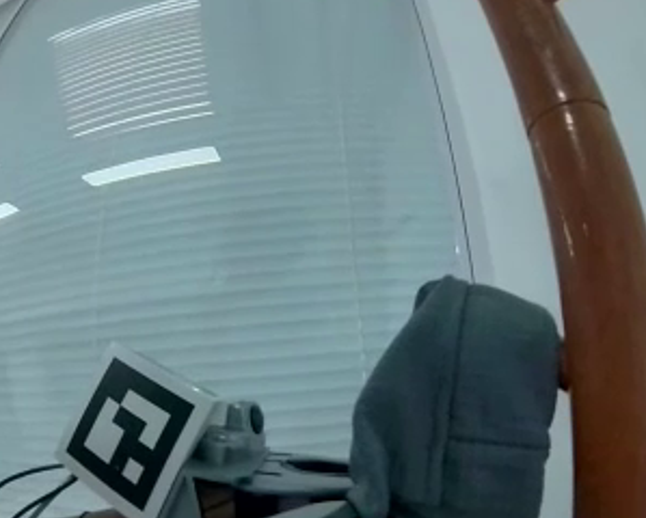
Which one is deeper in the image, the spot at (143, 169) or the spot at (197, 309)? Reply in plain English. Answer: The spot at (143, 169) is further away.
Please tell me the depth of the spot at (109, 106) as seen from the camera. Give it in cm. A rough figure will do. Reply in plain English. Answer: Close to 53 cm.
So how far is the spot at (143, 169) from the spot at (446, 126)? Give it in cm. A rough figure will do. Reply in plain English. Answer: Approximately 45 cm.
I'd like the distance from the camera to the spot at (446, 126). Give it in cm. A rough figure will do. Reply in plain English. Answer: Looks like 47 cm.
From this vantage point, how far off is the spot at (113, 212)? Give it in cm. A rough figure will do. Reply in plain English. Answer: Its depth is about 47 cm.
